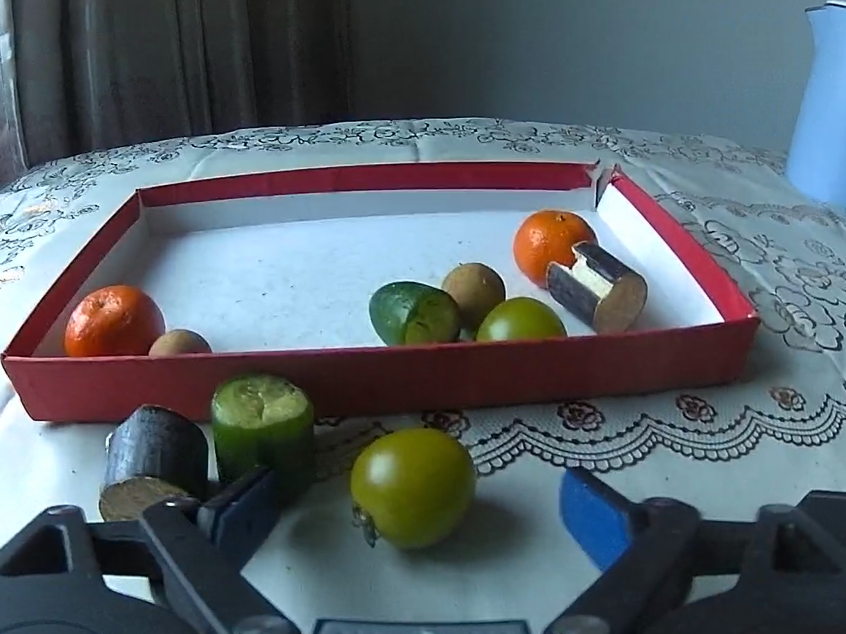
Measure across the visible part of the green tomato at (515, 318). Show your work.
Real span ~ 2.9 cm
Endpoints: (484, 320), (559, 317)
Span in the image = sqrt((559 - 484)**2 + (320 - 317)**2) = 75 px
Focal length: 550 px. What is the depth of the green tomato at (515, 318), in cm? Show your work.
Distance = focal length * real span / span in the image = 550 * 2.9 / 75 = 21.3 cm
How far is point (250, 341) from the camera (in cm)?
23.4
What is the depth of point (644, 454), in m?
0.185
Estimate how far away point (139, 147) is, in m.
0.550
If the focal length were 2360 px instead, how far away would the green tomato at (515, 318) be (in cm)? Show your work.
Distance = focal length * real span / span in the image = 2360 * 2.9 / 75 = 91.3 cm
